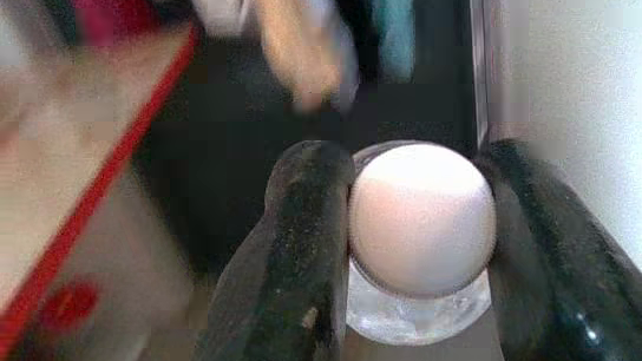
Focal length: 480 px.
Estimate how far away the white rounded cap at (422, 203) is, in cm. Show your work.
Actual size ≈ 2.7 cm
Endpoints: (422, 144), (422, 296)
Size in the image = 296 − 144 = 152 px
Distance from the camera = focal length × actual size / size in the image = 480 × 2.7 / 152 = 8.5 cm
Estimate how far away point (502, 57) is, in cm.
93.3
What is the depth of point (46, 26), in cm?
87.7
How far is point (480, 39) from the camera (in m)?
0.954
